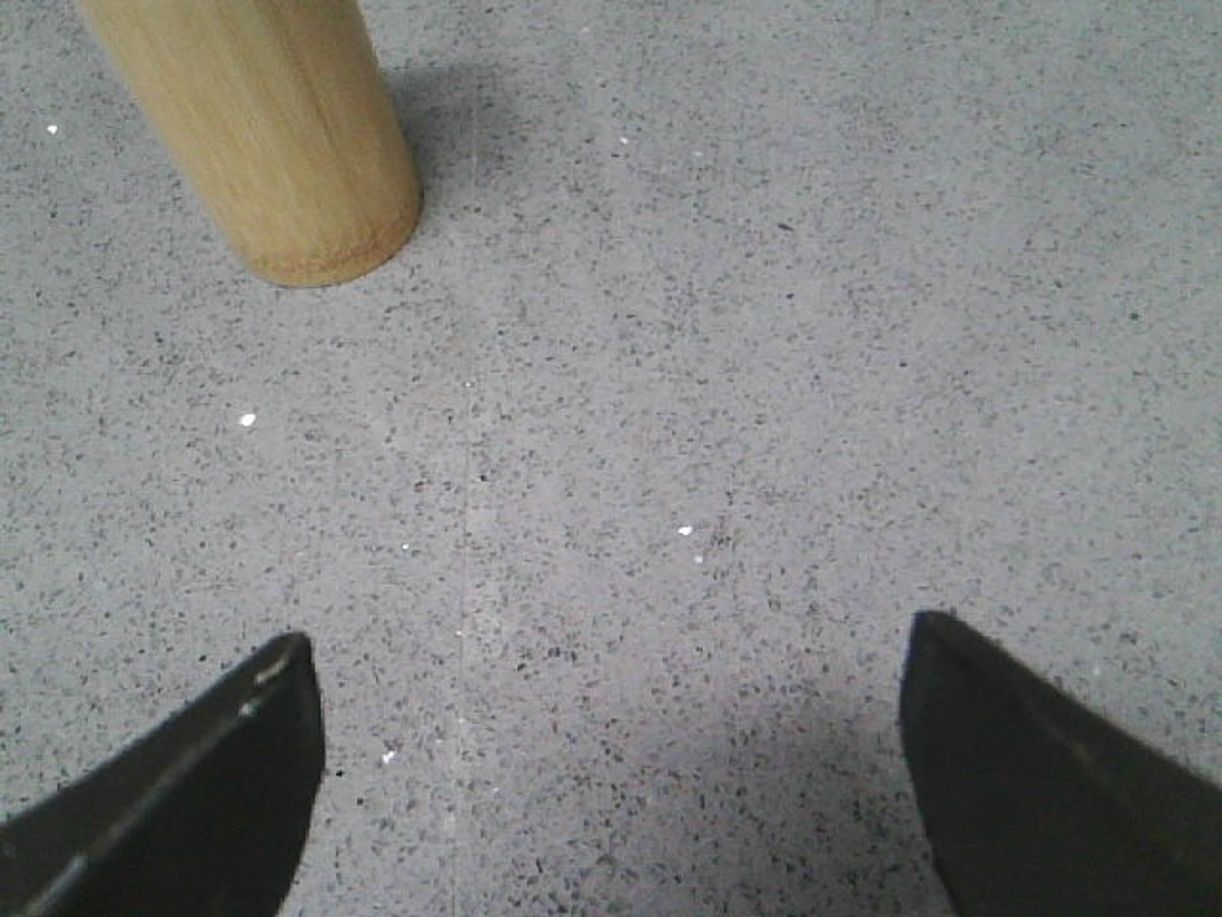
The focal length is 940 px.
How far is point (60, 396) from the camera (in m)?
0.347
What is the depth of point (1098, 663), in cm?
27.3
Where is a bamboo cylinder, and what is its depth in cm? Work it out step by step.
Location: (264, 96)
Endpoints: (178, 164), (371, 44)
Span in the image = sqrt((371 - 178)^2 + (164 - 44)^2) = 227 px
Real span: about 7.4 cm
Depth = focal length * real span / span in the image = 940 * 7.4 / 227 = 30.6 cm
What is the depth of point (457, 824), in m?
0.264
